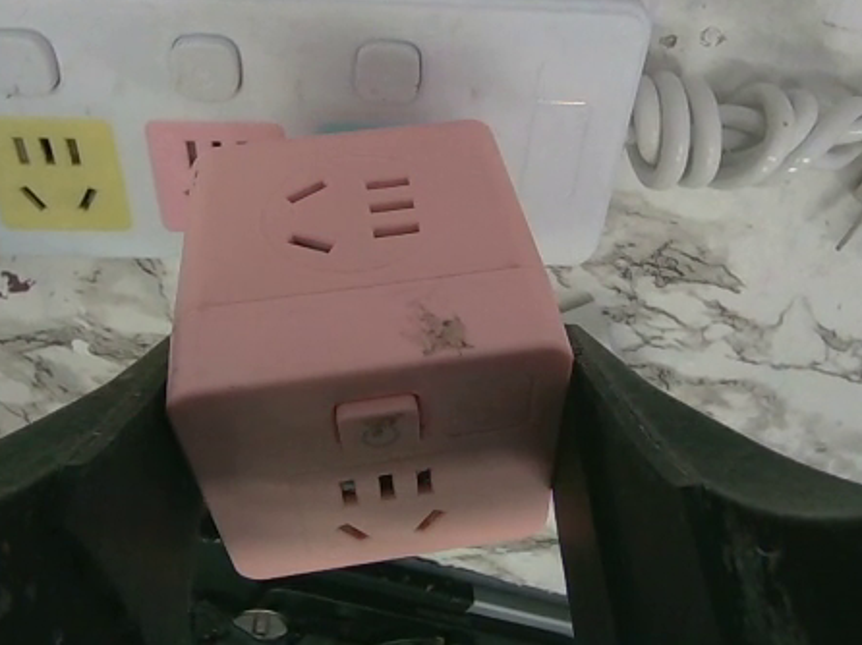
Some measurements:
Comparing the pink plug with the power strip at 8,97, the nearer to the camera is the pink plug.
The estimated width of the pink plug is 0.056 m.
The real-world distance between the power strip at 8,97 and the pink plug at 370,348 is approximately 0.123 m.
